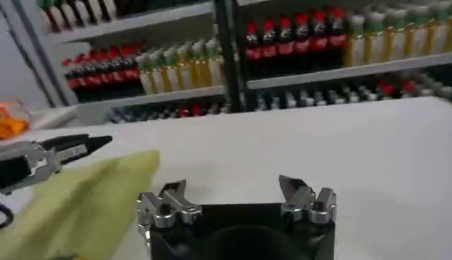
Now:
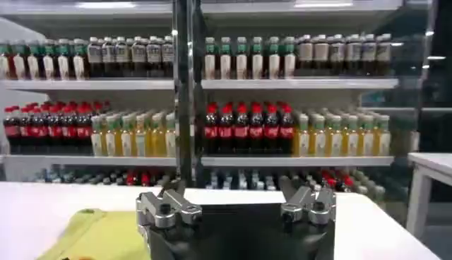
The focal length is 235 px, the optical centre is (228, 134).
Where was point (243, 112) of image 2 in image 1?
[286, 26]
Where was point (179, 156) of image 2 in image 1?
[225, 83]
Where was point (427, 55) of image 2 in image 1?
out of view
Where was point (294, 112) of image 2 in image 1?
[345, 15]
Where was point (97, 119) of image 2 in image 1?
[141, 58]
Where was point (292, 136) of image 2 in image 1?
[343, 44]
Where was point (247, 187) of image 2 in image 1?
[296, 105]
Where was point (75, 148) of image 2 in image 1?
[129, 90]
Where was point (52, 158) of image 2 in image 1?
[112, 102]
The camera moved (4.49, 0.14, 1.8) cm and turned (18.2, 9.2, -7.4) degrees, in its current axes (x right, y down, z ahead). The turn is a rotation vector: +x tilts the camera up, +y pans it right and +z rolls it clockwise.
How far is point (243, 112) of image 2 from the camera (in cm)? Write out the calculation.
Match in image 1: (286, 26)
Lens distortion: small
Corrected for the turn = (286, 26) rotated by (-18.2, -9.2, 7.4) degrees = (251, 114)
Disparity in x = 251 − 243 = 8 px, too small to triangulate
Depth by eye ≈ 110.2 cm
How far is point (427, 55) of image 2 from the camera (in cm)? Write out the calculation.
Match in image 1: out of view, so can't triangulate
Depth by eye ≈ 91.1 cm
